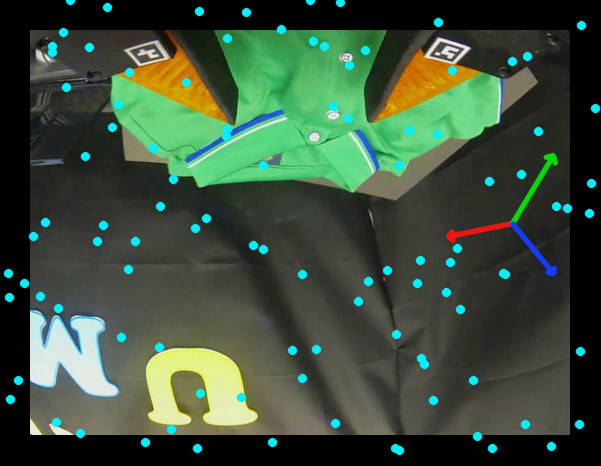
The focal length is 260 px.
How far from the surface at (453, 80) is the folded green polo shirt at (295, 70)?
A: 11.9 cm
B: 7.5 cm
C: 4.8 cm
A

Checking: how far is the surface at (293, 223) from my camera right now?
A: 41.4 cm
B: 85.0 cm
B

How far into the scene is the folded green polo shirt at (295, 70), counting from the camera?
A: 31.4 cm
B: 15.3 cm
B

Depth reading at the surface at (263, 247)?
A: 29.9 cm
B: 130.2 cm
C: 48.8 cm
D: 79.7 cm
D

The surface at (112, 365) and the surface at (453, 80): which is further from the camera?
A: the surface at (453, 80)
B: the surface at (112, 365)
B

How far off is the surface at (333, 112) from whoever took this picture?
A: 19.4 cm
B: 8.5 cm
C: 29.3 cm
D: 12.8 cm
A

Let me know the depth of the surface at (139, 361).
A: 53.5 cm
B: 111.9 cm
A

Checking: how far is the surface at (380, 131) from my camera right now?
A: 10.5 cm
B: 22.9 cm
B

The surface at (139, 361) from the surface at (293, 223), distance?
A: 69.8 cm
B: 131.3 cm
A

